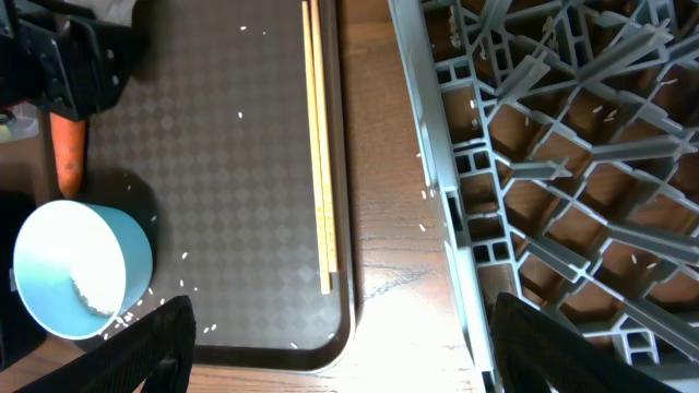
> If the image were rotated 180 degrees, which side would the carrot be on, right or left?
right
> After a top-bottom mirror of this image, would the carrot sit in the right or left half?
left
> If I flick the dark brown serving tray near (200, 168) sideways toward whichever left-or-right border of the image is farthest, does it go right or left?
right
